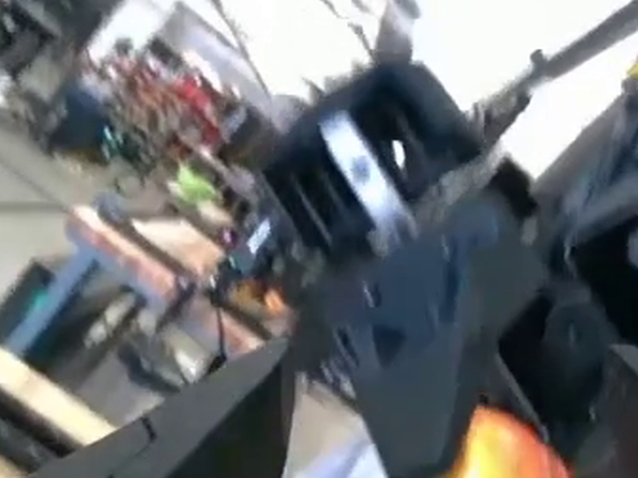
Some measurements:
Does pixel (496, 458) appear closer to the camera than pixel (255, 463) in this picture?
No

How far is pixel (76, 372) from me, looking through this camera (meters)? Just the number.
2.42

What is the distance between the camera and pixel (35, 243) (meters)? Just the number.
3.84

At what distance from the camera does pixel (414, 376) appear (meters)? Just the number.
0.13

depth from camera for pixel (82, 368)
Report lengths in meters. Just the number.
2.45

